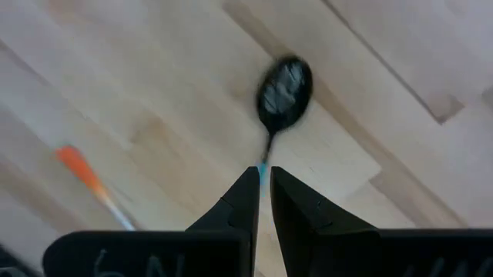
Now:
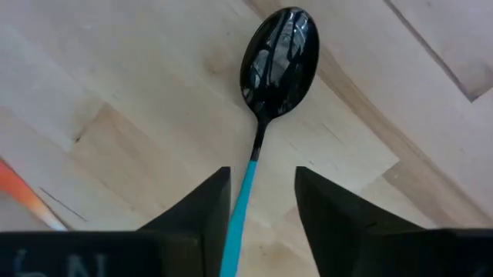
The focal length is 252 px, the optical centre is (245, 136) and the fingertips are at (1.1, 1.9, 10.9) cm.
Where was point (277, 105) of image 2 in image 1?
[281, 121]
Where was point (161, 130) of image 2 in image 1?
[196, 137]
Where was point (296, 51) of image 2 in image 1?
[292, 89]
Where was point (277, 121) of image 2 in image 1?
[282, 133]
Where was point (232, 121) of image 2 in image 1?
[248, 132]
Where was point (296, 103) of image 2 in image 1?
[294, 121]
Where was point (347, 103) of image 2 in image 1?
[339, 122]
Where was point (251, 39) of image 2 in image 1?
[263, 74]
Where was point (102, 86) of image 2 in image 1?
[155, 104]
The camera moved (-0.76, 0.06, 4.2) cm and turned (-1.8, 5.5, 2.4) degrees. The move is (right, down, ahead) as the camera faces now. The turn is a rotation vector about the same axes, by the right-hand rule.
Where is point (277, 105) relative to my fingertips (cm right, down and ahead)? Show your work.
In image 1: (281, 121)
Lens distortion: small
Without the rotation = (281, 121) rotated by (1.8, -5.5, -2.4) degrees = (256, 112)
Disparity in x = 256 − 277 = -21 px
Pixels from centre = 256 − 245 = 11 px
Depth = (focal length × move right − pixels from centre × move ahead) ÷ disparity = (252 × (-0.76) − 11 × 4.2) ÷ (-21) = (-191.52 − 46.2) ÷ (-21) = -237.72 ÷ (-21) = 11.3 cm
Right of the camera = (x − centre x) × depth ÷ focal length = (277 − 245) × 11.3 ÷ 252 = 1.4 cm
Down from the camera = (y − centre y) × depth ÷ focal length = (105 − 136) × 11.3 ÷ 252 = -1.4 cm
Offset = (right, down, depth) − fingertips = (1.4, -1.4, 11.3) − (1.1, 1.9, 10.9) = (0.3, -3.3, 0.4) cm
Between the fingers? no
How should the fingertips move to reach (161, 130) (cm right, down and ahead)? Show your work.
In image 1: (196, 137)
Lens distortion: small
Without the rotation = (196, 137) rotated by (1.8, -5.5, -2.4) degrees = (170, 132)
Disparity in x = 170 − 161 = 9 px, too small to triangulate
Estimated depth ≈ 14.3 cm
Right of the camera = (x − centre x) × depth ÷ focal length = (161 − 245) × 14.3 ÷ 252 = -4.8 cm
Down from the camera = (y − centre y) × depth ÷ focal length = (130 − 136) × 14.3 ÷ 252 = -0.3 cm
Offset = (right, down, depth) − fingertips = (-4.8, -0.3, 14.3) − (1.1, 1.9, 10.9) = (-5.9, -2.2, 3.4) cm
Between the fingers? no
